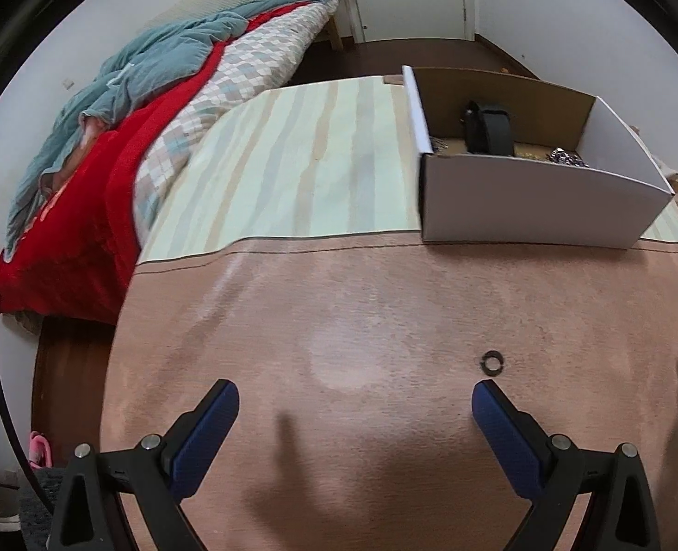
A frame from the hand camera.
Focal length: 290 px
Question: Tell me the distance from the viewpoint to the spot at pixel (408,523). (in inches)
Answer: 3.9 inches

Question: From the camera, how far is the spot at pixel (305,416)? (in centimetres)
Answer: 13.9 centimetres

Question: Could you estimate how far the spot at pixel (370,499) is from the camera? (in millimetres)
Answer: 110 millimetres

